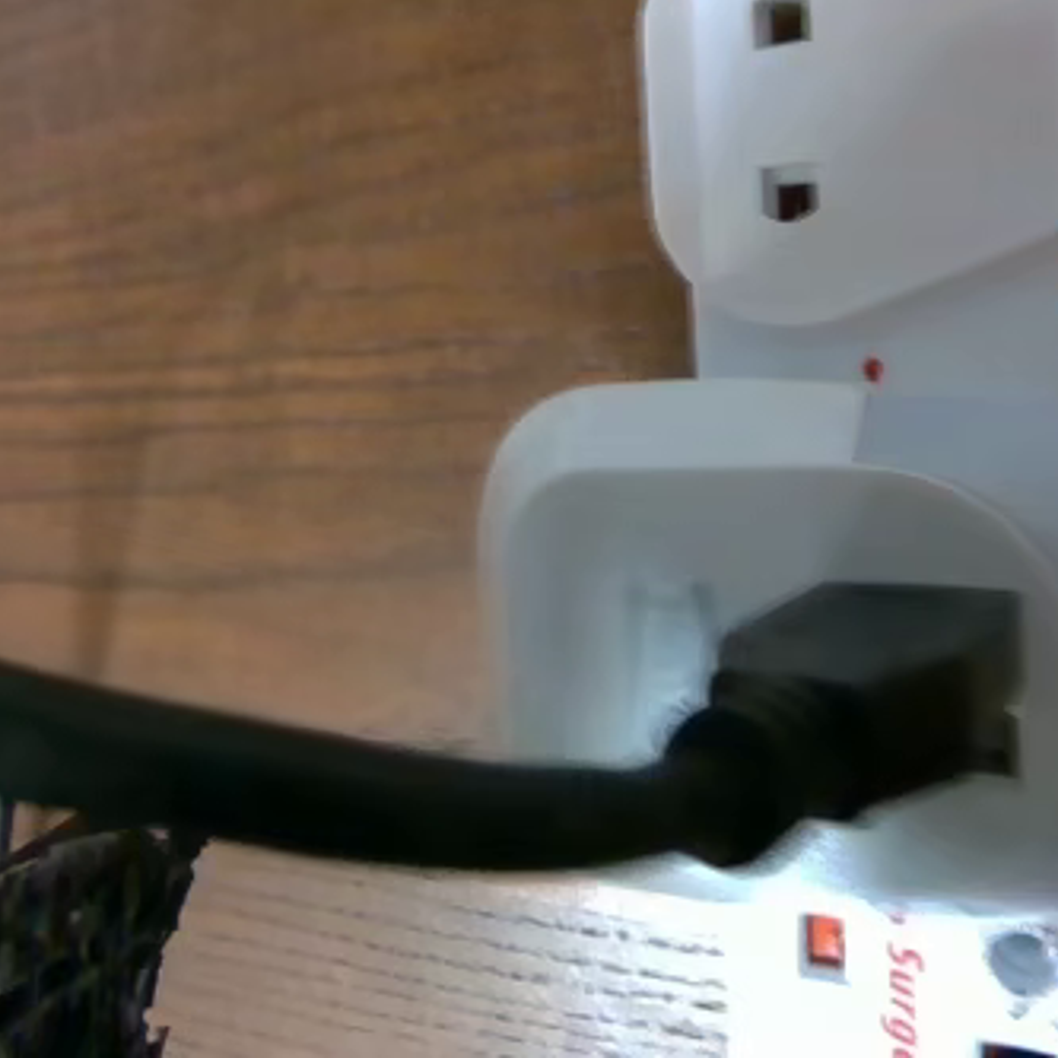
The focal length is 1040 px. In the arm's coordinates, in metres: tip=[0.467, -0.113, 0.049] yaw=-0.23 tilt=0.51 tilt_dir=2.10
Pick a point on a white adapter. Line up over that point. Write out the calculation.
White adapter: pixel (983, 106)
Going straight down, the gripper lands at: (787, 693)
Gap right in the image ~ 0.027 m
Gap up in the image ~ 0.072 m
Image right, in the arm's axes = (cos(yaw), sin(yaw)) = (cos(-0.23), sin(-0.23)) = (0.974, -0.228)
Image up, in the arm's axes = (-sin(yaw), cos(yaw)) = (0.228, 0.974)
Move = gap right * image right + gap up * image up = 0.027 * (0.974, -0.228) + 0.072 * (0.228, 0.974) = (0.043, 0.064) m
New position = tip + move = (0.467, -0.113) + (0.043, 0.064) = (0.510, -0.049) m
Length of the move = sqrt(0.043**2 + 0.064**2) = 0.077 m
Lined up already (within 0.02 m)? 0.077 >= 0.02, so no
